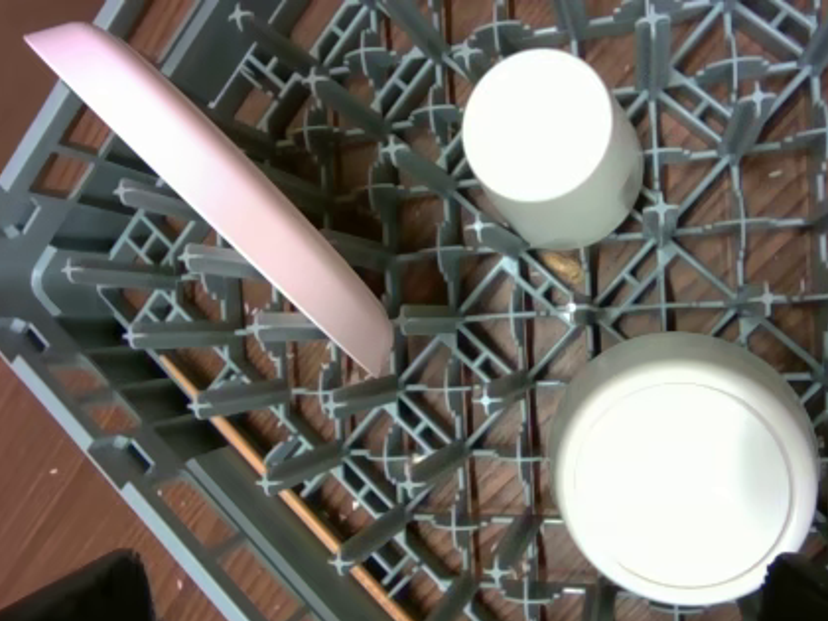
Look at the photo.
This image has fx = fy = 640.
- Ranking the objects by how close they appear to the image's bottom edge, closest first, does the cup at pixel 552,154 rank above the thin wooden stick at pixel 225,430?
- no
- Suppose the cup at pixel 552,154 and the thin wooden stick at pixel 225,430 were shifted, keeping their distances from the camera, so it looked straight through both. Which would be at the back, the thin wooden stick at pixel 225,430 or the cup at pixel 552,154?
- the thin wooden stick
- If a pointer landed on the cup at pixel 552,154 when it was meant for the thin wooden stick at pixel 225,430, which direction would correct it, left or right?
- left
- First claim: the cup at pixel 552,154 is nearer the camera than the thin wooden stick at pixel 225,430. Second claim: the thin wooden stick at pixel 225,430 is nearer the camera than the cup at pixel 552,154. Which is true, the first claim or the second claim?
- the first claim
